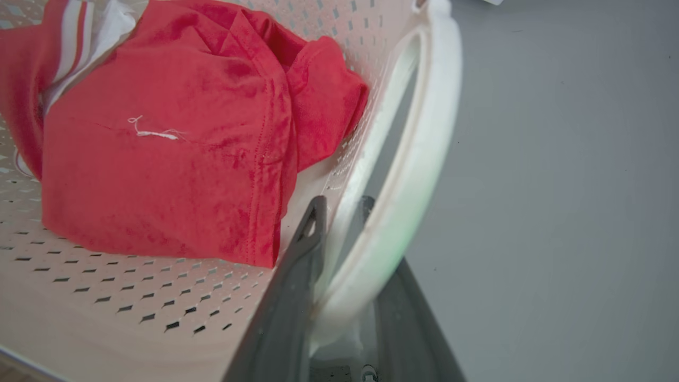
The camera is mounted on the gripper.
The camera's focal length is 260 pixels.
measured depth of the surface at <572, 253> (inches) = 13.7
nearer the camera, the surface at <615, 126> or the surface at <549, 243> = surface at <549, 243>
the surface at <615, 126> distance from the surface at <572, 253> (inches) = 10.5
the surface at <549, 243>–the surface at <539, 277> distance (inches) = 1.9
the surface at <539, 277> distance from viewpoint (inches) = 13.5
